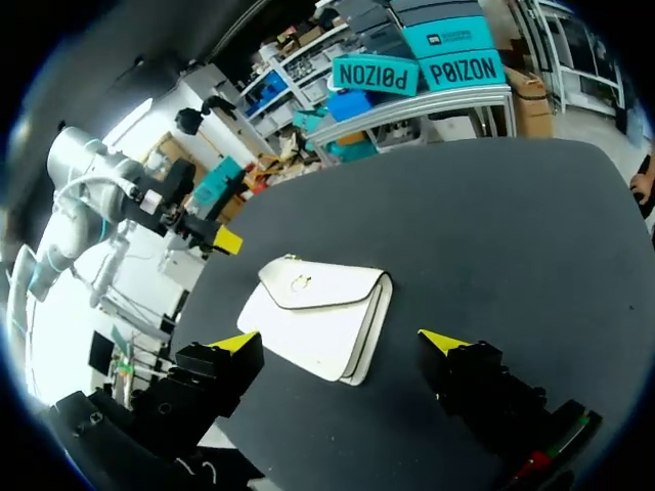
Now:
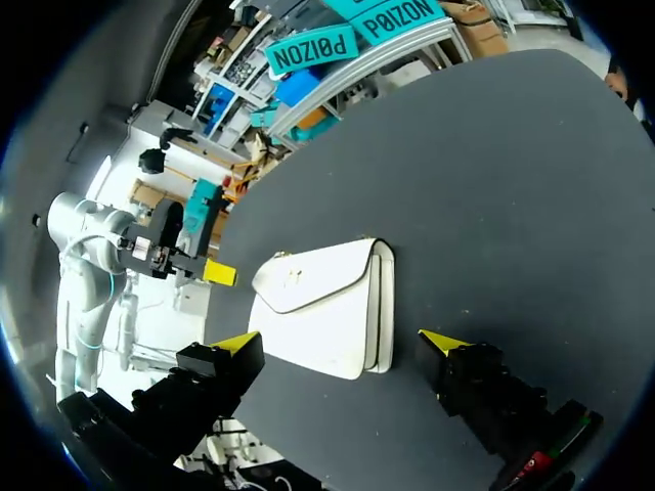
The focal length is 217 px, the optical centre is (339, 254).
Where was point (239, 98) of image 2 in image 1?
[290, 93]
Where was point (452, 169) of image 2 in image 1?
[464, 232]
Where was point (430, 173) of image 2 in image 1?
[444, 230]
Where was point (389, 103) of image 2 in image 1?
[427, 155]
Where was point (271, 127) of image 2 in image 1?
[312, 134]
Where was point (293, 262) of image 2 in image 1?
[303, 267]
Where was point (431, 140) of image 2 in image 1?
[454, 201]
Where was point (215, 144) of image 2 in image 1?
[252, 128]
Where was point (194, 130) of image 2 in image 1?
[238, 107]
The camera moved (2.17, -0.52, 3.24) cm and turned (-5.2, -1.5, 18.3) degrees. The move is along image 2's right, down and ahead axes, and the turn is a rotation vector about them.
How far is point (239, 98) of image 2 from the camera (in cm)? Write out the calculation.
Match in image 1: (290, 93)
Lens distortion: too large to triangulate
Depth: about 222.8 cm
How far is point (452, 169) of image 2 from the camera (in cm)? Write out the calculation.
Match in image 1: (464, 232)
Lens distortion: too large to triangulate
Depth: about 21.9 cm
